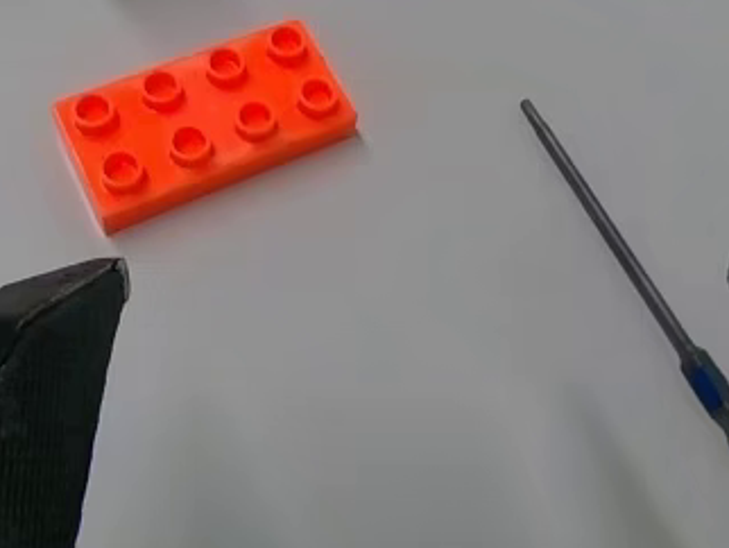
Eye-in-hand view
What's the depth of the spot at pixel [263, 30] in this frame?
214 millimetres.

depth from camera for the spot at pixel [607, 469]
199 millimetres.

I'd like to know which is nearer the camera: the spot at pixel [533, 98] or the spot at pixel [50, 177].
The spot at pixel [50, 177].

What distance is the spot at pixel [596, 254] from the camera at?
217 millimetres.

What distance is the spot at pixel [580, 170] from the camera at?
224 millimetres.

